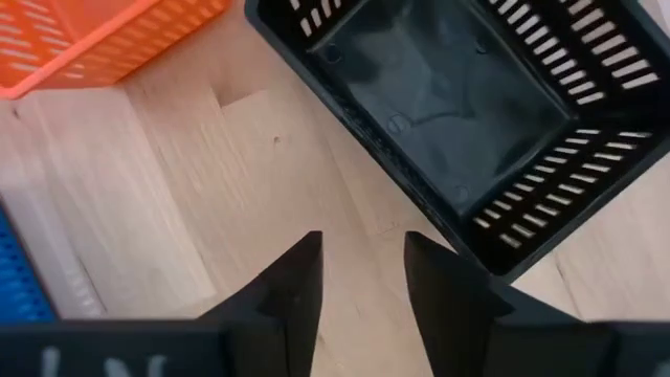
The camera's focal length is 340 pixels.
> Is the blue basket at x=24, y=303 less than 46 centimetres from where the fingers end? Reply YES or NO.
YES
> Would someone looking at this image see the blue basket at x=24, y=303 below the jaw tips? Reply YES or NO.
YES
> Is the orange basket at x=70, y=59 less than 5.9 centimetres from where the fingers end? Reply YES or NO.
NO
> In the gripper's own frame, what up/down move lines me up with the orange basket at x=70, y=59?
5.8 centimetres up
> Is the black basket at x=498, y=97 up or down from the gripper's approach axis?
up
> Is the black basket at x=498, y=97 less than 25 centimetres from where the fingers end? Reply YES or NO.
YES
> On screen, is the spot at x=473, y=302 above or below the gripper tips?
below
